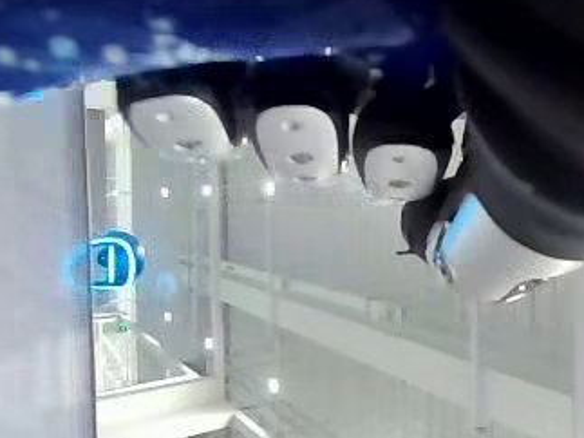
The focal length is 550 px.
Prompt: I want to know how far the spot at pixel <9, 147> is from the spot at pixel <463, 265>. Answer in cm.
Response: 37.3 centimetres

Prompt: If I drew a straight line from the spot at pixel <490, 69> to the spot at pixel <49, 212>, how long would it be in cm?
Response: 40.1 centimetres

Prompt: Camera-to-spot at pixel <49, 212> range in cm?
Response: 42.0 centimetres

